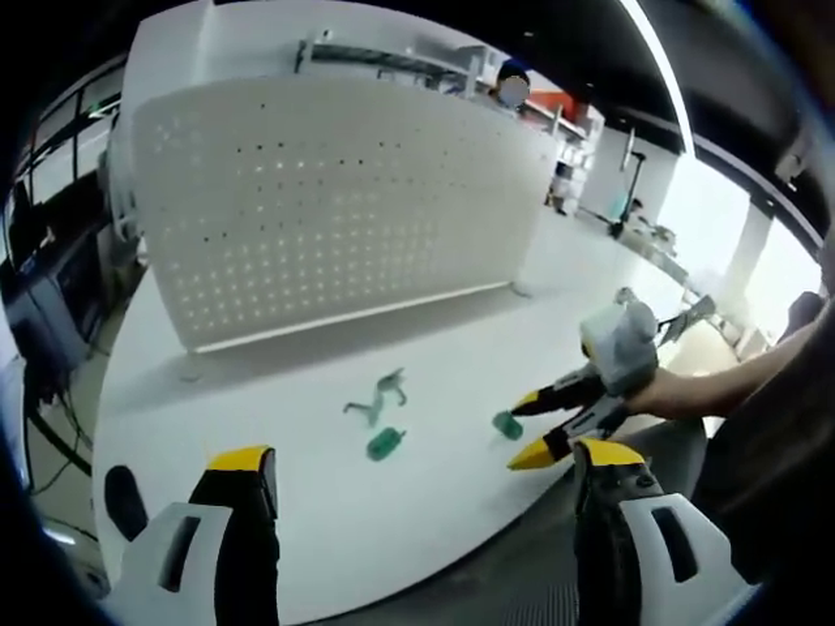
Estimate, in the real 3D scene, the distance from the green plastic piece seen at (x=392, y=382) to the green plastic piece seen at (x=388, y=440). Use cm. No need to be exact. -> 9 cm.
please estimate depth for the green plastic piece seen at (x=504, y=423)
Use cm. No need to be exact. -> 33 cm.
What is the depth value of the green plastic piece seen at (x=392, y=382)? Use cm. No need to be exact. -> 37 cm.
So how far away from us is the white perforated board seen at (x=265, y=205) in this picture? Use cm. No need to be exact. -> 28 cm.
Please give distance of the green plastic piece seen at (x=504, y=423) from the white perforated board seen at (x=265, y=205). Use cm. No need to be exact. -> 41 cm.
